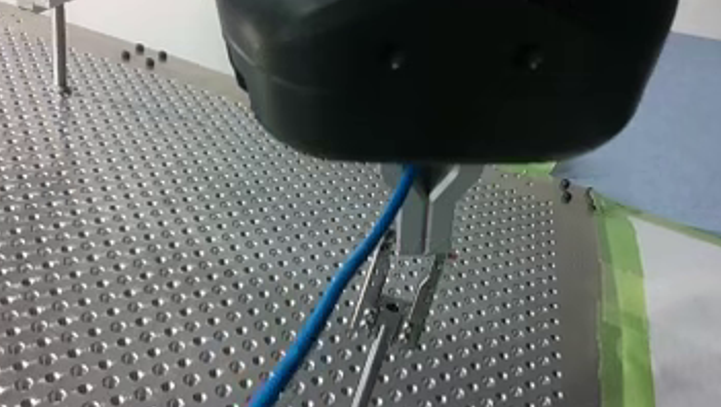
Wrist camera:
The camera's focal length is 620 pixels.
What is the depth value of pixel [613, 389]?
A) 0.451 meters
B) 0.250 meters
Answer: A
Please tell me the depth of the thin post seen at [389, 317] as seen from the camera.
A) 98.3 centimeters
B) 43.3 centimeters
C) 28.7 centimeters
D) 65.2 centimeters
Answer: C
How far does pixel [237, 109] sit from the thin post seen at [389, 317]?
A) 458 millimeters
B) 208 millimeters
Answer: A
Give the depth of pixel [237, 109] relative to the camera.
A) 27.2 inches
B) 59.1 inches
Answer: A
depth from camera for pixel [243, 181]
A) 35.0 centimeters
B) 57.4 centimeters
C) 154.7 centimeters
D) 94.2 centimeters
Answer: B
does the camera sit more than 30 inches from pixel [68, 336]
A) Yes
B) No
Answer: B
